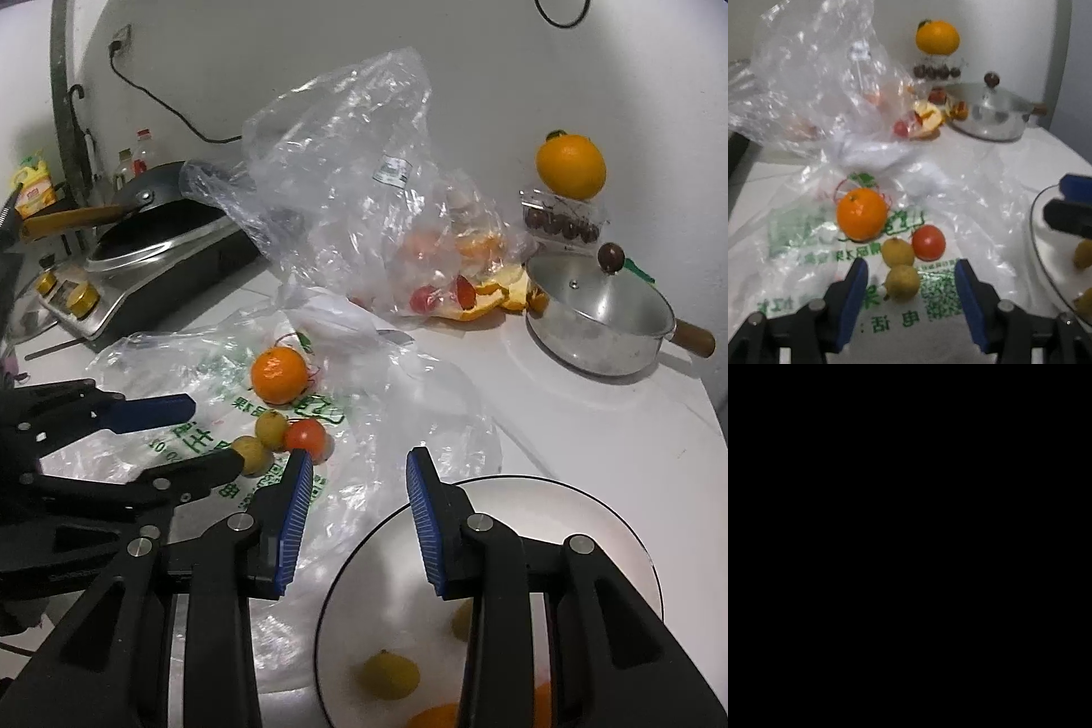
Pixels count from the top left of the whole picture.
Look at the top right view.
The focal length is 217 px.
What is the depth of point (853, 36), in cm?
20.9
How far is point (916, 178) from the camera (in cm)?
22.7
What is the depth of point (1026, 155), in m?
0.31
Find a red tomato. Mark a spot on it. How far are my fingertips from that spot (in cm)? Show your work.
Where the fingertips would meet: pixel (909, 267), depth ≈ 13.1 cm
Red tomato: pixel (928, 243), depth ≈ 16.9 cm
Ahead = object depth - fingertip depth = 16.9 - 13.1 = 3.8 cm
Right of the fingertips ≈ 1.5 cm
Down from the fingertips ≈ -0.9 cm
Straight-line distance = √(ahead² + right² + down²) = √(3.8² + 1.5² + (-0.9)²) = 4.2 cm
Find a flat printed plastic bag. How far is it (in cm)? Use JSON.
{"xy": [805, 237], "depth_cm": 18.5}
